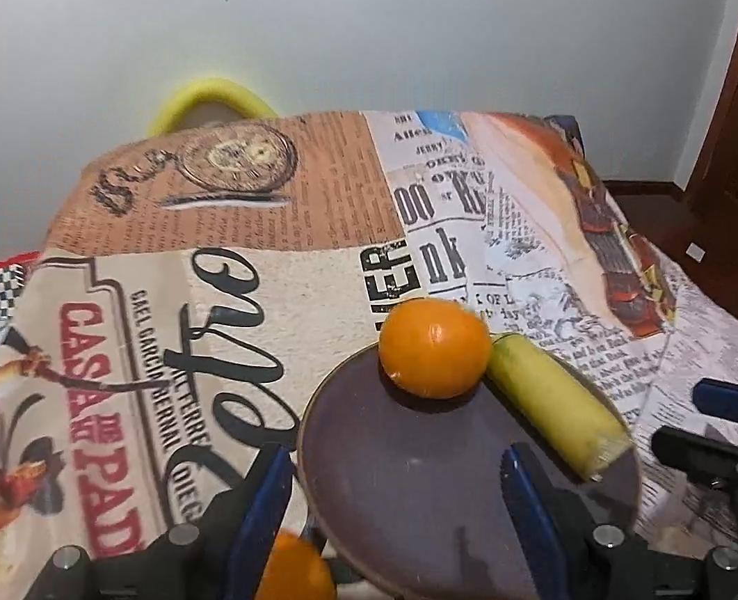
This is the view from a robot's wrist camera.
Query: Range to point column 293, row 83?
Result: Its depth is about 1.084 m.
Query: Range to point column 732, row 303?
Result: Its depth is about 1.238 m.
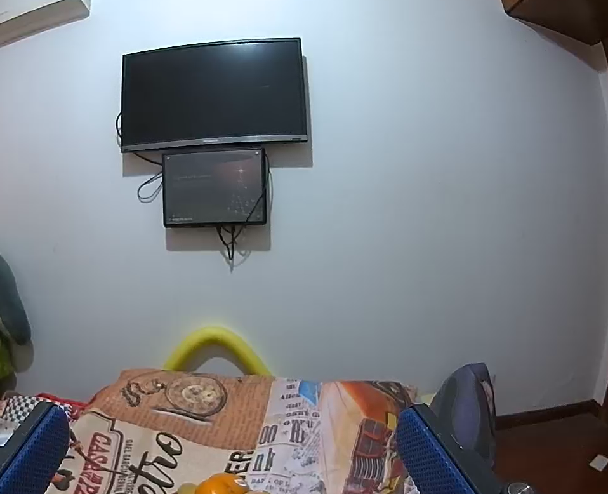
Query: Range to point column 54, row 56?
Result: Its depth is about 1.428 m.
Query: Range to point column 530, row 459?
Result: Its depth is about 1.404 m.
